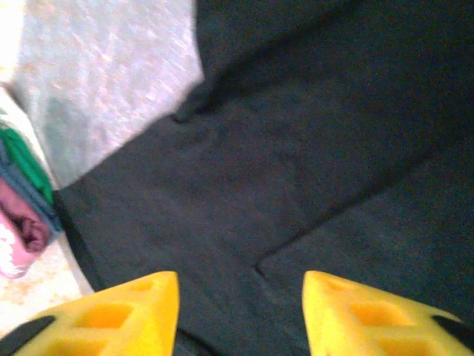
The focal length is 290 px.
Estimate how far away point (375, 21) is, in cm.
10.8
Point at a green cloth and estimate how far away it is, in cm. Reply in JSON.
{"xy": [18, 152], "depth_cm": 45.1}
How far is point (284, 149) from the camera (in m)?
0.153
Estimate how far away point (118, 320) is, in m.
0.072
